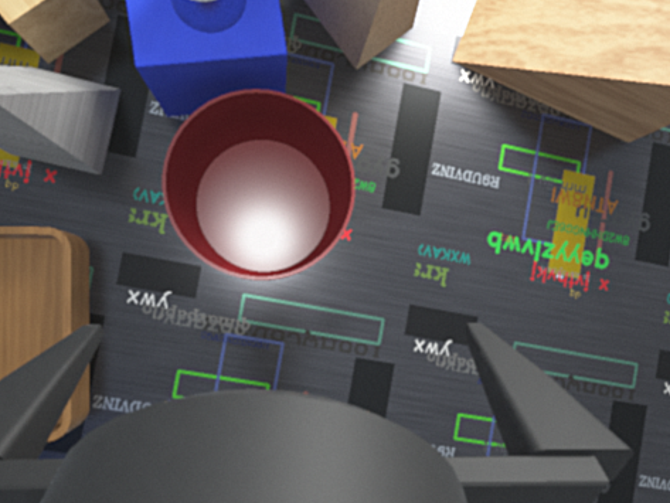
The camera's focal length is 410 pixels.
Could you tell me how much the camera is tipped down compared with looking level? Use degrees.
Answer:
80°
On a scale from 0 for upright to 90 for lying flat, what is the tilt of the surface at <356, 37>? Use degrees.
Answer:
0°
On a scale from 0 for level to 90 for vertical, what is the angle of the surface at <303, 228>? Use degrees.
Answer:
0°
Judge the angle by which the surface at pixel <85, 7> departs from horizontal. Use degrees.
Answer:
90°
